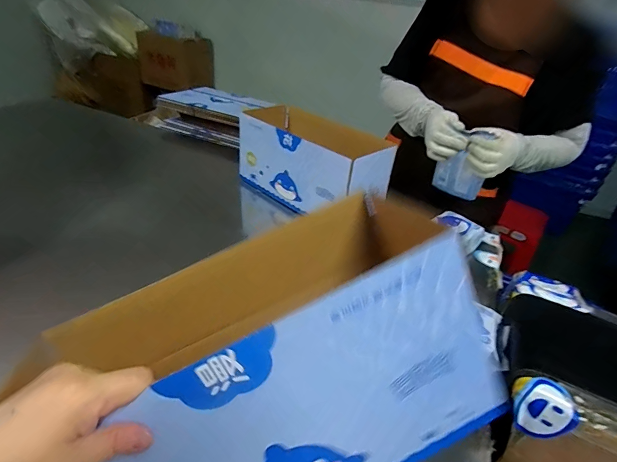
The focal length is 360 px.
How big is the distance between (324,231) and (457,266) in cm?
18.7

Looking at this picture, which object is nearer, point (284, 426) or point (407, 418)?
point (284, 426)

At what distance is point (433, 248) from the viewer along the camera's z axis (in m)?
0.272

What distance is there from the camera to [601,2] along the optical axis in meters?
0.753

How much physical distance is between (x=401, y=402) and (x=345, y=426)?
0.053 metres

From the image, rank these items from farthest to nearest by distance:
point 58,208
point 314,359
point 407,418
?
point 58,208, point 407,418, point 314,359

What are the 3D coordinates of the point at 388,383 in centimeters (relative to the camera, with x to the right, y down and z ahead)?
(6.7, 12.8, 30.4)

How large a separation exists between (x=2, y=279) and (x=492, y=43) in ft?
8.840

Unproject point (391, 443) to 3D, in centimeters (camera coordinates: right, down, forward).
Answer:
(7.4, 19.1, 32.6)

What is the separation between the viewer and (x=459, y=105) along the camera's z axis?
0.961m

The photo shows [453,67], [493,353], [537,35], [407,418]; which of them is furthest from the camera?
[453,67]

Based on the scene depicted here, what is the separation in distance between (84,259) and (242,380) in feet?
8.377

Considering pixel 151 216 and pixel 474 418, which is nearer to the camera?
pixel 474 418

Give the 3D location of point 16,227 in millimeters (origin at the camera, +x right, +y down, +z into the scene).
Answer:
(-1710, -23, 2128)

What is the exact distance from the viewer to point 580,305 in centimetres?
69.4

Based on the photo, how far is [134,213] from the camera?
244.6cm

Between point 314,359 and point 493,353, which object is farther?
point 493,353

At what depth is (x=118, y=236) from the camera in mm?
2428

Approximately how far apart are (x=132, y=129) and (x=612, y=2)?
7.713 feet

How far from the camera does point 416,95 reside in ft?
3.345

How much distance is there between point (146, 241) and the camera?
2508mm

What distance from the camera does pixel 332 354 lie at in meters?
0.279

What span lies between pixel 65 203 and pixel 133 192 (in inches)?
15.70
